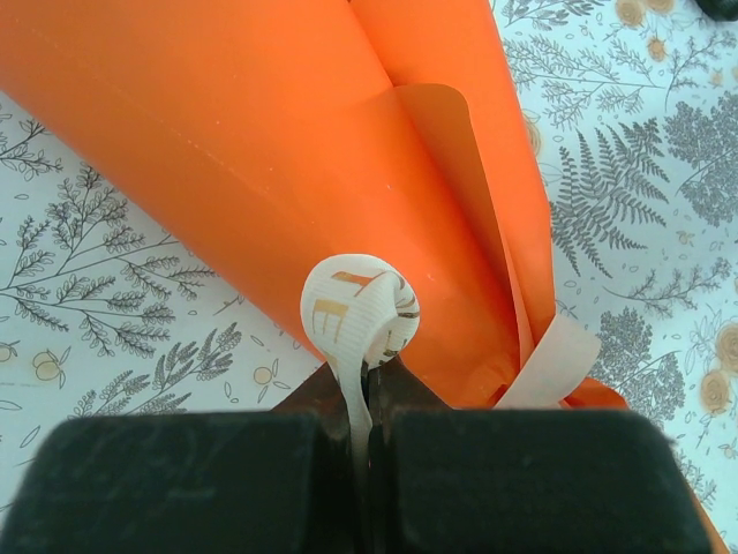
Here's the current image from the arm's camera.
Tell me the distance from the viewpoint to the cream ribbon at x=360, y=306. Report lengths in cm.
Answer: 9.8
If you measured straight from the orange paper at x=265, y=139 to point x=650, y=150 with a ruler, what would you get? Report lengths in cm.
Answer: 32.5
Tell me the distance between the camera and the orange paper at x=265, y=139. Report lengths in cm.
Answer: 16.5
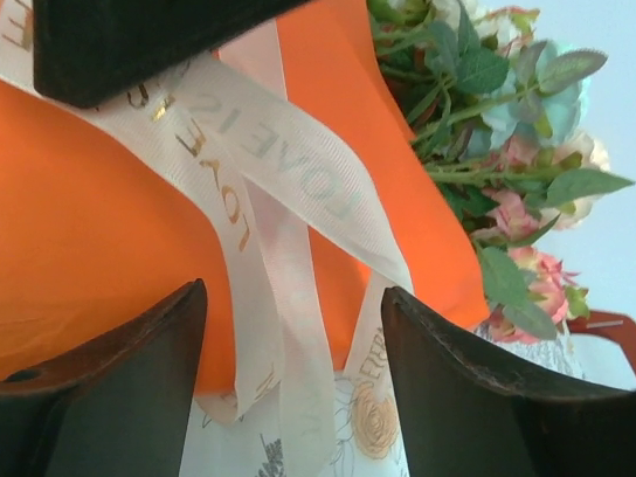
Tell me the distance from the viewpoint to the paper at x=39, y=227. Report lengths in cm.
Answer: 12.0
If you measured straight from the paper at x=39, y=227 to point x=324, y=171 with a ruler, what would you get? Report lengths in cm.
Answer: 7.8
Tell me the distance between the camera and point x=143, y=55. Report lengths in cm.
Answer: 9.0
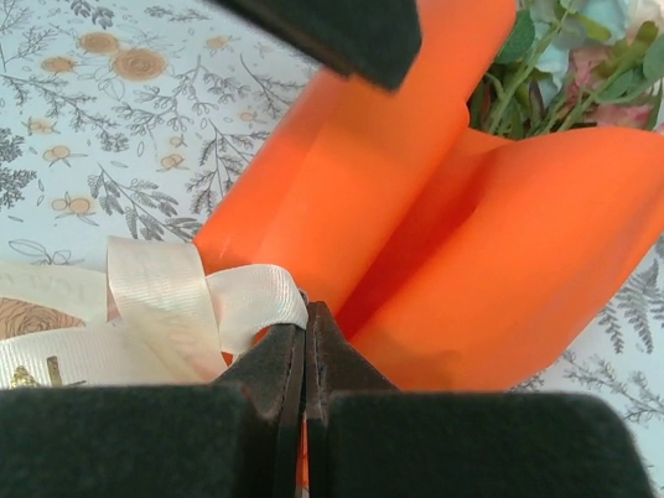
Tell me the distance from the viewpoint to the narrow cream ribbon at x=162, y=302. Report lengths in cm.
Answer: 12.8
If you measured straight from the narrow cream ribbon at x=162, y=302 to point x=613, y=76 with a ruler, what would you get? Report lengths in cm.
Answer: 31.6
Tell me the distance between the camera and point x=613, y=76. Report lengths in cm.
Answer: 31.3
